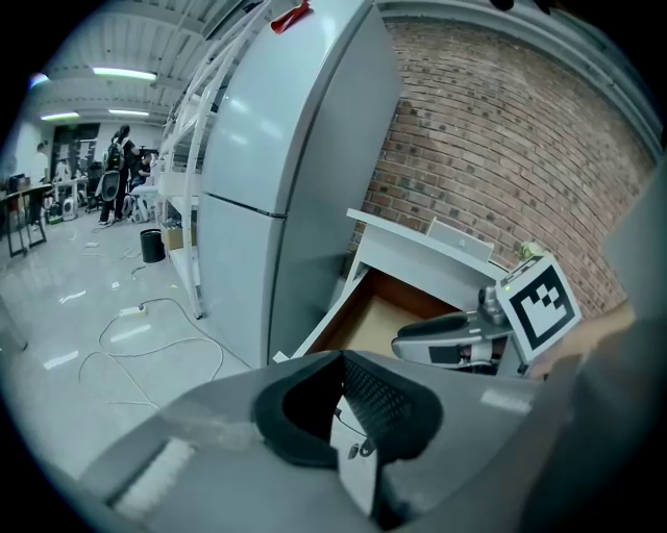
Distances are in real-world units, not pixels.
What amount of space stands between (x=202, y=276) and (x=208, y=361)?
39.2 centimetres

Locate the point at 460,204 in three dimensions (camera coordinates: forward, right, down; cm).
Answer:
(58.1, 56.0, -30.3)

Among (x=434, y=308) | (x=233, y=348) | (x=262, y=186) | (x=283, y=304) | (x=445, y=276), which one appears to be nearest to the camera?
(x=445, y=276)

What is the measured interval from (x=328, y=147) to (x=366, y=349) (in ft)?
1.70

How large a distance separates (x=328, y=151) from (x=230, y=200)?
30.1 cm

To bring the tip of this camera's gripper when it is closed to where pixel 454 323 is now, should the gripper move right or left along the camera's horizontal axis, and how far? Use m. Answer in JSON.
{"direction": "right", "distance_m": 0.135}

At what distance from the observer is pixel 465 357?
11.9 centimetres

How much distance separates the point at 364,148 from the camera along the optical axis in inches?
19.63

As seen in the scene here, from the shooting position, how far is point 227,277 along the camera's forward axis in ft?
1.50

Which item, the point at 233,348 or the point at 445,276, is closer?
the point at 445,276

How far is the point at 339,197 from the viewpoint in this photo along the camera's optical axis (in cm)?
52.2

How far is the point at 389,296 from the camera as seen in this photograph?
1.368 ft

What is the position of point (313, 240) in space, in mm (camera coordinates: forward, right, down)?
(509, -81, -97)

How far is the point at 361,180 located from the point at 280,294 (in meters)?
0.55

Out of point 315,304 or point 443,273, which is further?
point 315,304

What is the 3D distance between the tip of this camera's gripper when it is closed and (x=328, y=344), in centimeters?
25.8

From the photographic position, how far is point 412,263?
26.5cm

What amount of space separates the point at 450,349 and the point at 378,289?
0.30 metres

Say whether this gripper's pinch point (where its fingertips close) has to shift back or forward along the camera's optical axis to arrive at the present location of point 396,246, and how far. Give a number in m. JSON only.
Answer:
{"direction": "forward", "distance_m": 0.163}

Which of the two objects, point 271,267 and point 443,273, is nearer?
point 443,273

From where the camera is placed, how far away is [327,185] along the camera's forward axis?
0.43m

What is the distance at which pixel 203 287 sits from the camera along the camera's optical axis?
615mm

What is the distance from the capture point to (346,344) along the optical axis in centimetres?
34.2

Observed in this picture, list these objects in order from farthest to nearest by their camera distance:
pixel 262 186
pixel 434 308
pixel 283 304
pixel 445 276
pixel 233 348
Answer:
pixel 233 348, pixel 283 304, pixel 434 308, pixel 262 186, pixel 445 276

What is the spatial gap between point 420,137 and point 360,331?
898mm

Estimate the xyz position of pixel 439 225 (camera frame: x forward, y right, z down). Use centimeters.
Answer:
(47.6, 35.0, -15.6)

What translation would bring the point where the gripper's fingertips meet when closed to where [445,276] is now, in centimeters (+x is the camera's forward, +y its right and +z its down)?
(12.8, 17.6, -4.3)
